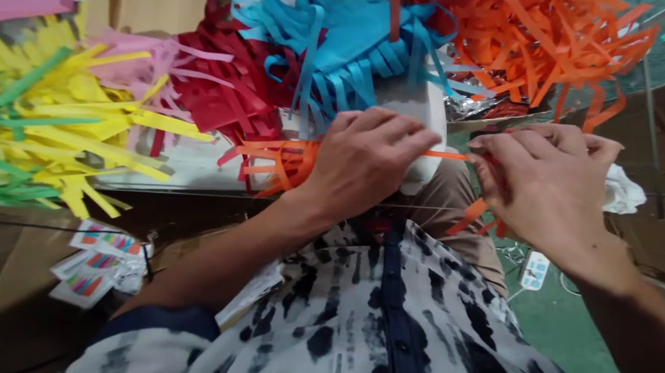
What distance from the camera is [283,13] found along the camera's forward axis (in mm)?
227

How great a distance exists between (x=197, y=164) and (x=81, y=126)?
14.0 centimetres

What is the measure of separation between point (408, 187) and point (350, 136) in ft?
0.72

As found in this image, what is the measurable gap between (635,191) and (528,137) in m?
0.13

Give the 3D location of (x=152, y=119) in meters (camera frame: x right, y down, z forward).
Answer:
(-0.210, -0.105, 0.305)

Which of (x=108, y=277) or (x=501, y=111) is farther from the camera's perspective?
(x=108, y=277)

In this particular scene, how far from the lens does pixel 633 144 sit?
1.798 ft

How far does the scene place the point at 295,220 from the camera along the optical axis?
228mm

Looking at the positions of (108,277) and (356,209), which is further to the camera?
(108,277)

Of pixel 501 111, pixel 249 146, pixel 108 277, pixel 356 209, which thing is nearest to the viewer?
pixel 356 209

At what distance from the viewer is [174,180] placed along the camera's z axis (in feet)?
1.05

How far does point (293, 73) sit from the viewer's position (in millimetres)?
242

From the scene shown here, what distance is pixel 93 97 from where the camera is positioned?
297 mm

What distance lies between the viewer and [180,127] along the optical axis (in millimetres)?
301

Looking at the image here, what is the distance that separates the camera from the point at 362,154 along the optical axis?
0.20 m

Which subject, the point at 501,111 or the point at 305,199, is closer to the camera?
the point at 305,199

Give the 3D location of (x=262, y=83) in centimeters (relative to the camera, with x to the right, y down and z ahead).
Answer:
(-7.3, -14.2, 25.2)

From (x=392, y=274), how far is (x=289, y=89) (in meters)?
0.38

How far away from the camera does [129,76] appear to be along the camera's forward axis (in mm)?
295

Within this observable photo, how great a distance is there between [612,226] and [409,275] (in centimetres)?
47.0

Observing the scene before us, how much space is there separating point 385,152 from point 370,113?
0.166 feet

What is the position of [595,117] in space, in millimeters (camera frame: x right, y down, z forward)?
(280, -95, 231)

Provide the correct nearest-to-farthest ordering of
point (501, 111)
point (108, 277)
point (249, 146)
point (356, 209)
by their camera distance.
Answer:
point (356, 209)
point (249, 146)
point (501, 111)
point (108, 277)
